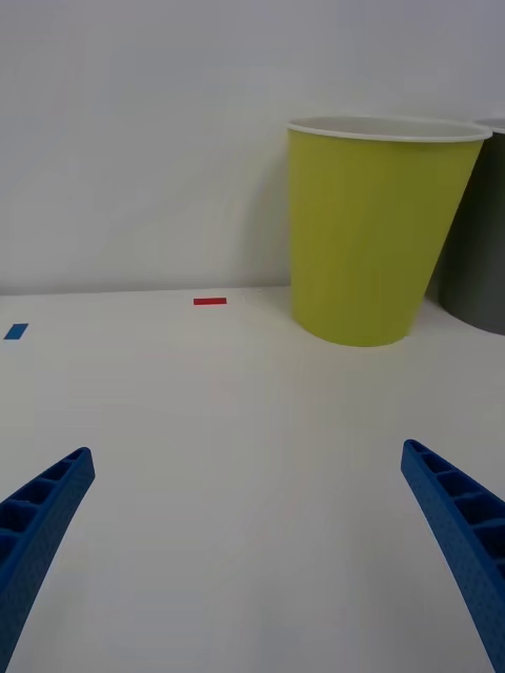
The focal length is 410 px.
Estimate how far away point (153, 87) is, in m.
0.483
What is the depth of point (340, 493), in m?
0.312
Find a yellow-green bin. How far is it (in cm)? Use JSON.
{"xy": [368, 221], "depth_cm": 39.8}
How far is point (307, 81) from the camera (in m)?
0.493
